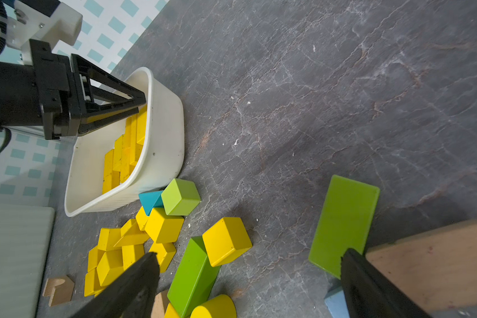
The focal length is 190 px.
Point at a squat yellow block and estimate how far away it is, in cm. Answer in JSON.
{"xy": [165, 249], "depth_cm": 22.8}
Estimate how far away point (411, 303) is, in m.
0.066
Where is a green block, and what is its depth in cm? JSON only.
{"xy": [342, 231], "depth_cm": 12.0}
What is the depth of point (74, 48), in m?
0.521
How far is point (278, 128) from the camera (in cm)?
19.7
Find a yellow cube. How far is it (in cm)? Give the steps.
Pixel: (226, 239)
Edge pixels: (205, 249), (246, 231)
Size in the image = √((246 - 205)² + (249 - 231)²) = 45 px
Physical size ≈ 4.0 cm
Distance = focal length · physical size / size in the image = 190 · 4.0 / 45 = 16.9 cm
